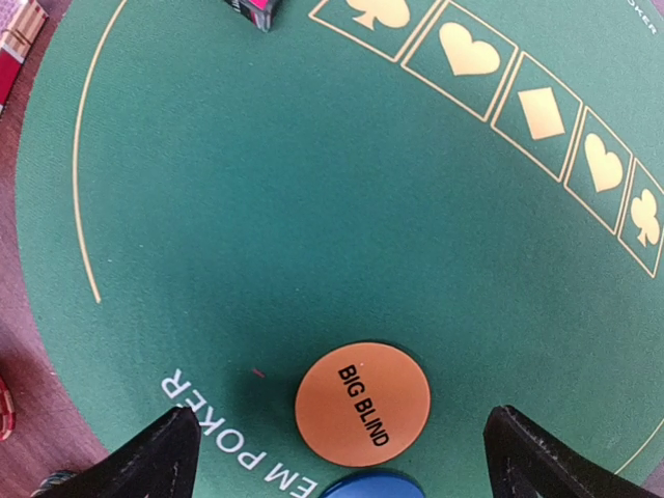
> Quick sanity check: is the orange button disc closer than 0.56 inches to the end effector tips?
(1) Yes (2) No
2
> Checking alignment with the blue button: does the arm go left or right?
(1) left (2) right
2
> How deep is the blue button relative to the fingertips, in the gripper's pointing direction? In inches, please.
0.2 inches
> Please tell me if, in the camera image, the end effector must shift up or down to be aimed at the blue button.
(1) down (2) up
1
